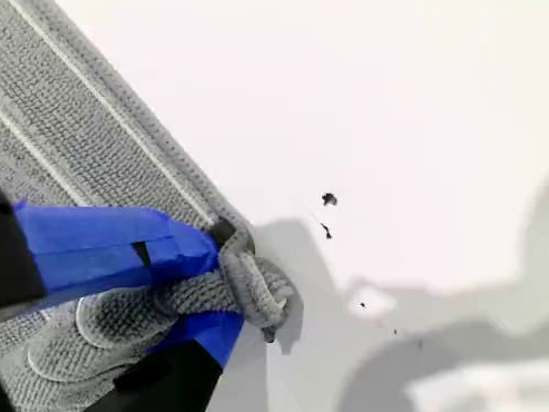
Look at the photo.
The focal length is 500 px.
Depth to the point at (323, 278), please. Reply in plain English.
Answer:
13.8cm.
Tell me the distance between the camera and the point at (266, 253). Reply in plain English.
Answer:
Roughly 14.2cm.
Please determine how far apart the point at (242, 376) and the point at (350, 186) are. Reply in plain English.
Answer:
Close to 6.9cm.
Depth to the point at (316, 219), please. Reply in plain English.
Answer:
Approximately 13.6cm.
